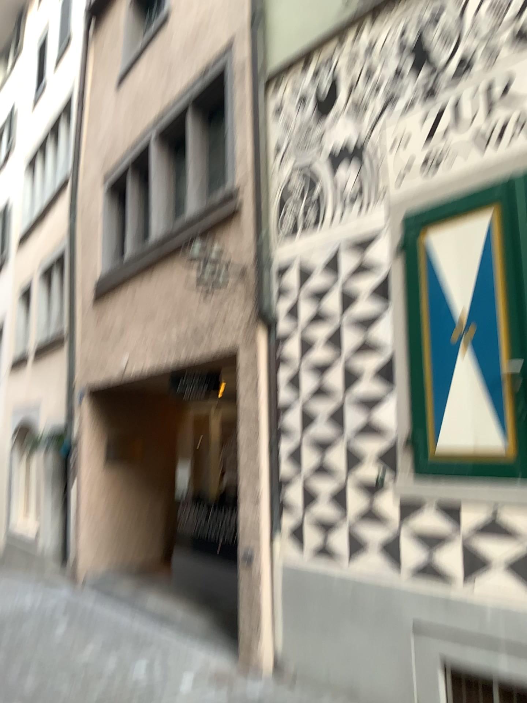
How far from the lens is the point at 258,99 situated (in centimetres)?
482

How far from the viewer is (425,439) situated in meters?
3.41

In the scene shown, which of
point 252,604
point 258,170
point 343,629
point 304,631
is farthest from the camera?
point 258,170

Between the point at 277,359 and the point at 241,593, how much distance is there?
1.80 metres

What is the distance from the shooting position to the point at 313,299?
4184mm

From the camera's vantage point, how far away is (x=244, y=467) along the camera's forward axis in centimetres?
460

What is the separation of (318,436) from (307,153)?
2.08m

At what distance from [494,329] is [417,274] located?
0.60m

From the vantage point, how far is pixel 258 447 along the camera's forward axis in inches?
175

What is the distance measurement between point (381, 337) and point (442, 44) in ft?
5.93

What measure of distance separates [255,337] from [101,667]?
272 centimetres

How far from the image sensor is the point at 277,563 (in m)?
4.23

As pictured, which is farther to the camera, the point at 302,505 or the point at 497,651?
the point at 302,505

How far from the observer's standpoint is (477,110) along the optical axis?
132 inches

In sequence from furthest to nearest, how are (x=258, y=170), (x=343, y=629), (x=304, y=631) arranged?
(x=258, y=170)
(x=304, y=631)
(x=343, y=629)

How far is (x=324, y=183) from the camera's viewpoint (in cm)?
422

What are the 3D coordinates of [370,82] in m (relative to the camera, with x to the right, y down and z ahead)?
(0.71, -1.79, 3.95)

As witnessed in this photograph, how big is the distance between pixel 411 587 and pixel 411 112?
286cm

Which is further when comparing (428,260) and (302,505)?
(302,505)

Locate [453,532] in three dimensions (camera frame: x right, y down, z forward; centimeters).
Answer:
(103, 100, 322)

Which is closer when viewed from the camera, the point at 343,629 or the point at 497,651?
the point at 497,651

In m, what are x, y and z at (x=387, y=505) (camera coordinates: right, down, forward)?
(0.74, 0.94, 3.56)

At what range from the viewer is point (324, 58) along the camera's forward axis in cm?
429
